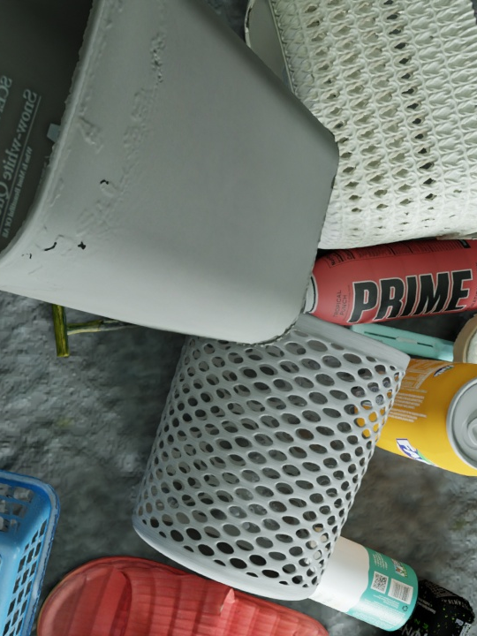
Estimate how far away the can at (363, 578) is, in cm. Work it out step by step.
Edge pixels: (324, 567), (415, 607)
Real size ≈ 7.9 cm
Apparent size = √((415 − 324)² + (607 − 567)²) = 99 px
Focal length ≈ 810 px
Distance from the camera = focal length × real size ÷ apparent size = 810 × 7.9 ÷ 99 = 64.6 cm
